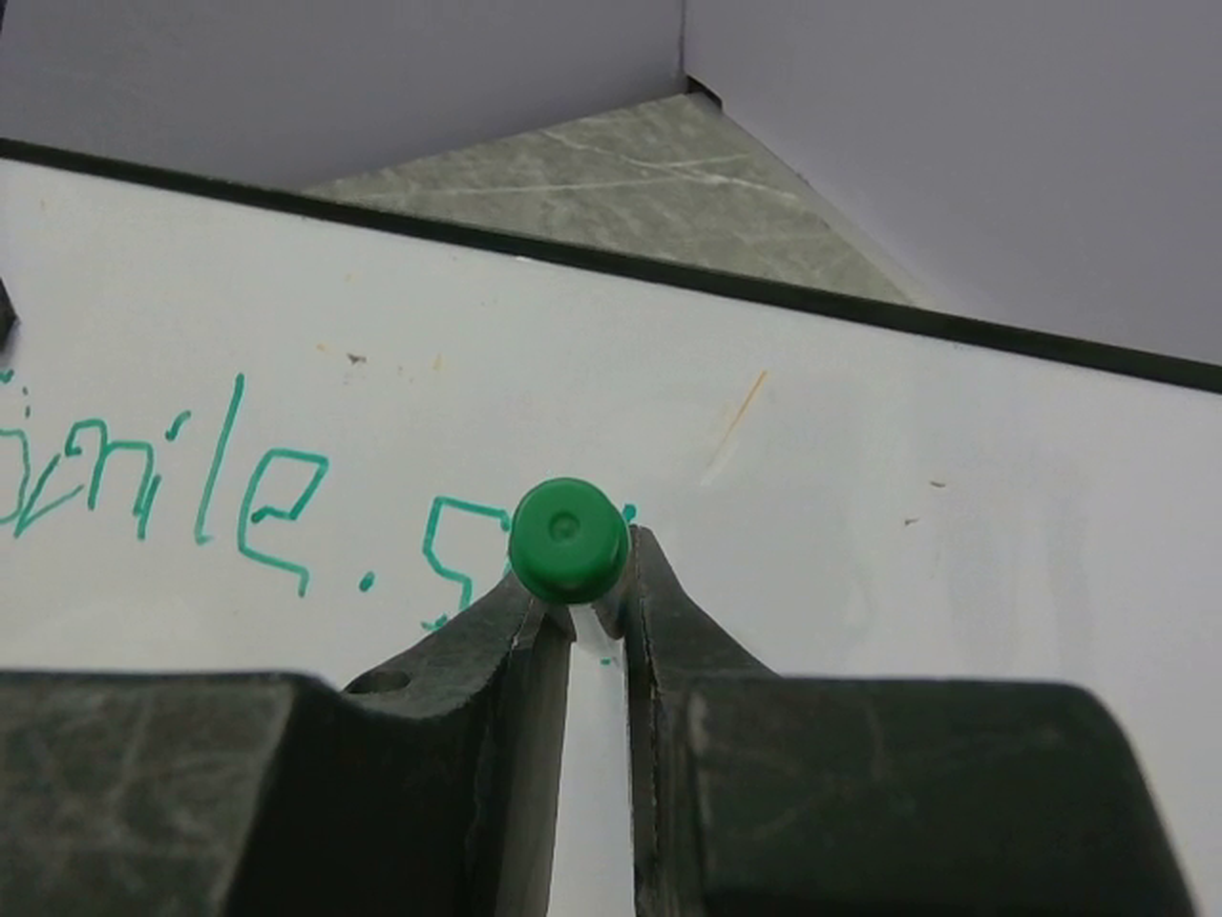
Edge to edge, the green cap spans 0.6 inches.
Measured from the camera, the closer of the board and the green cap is the green cap.
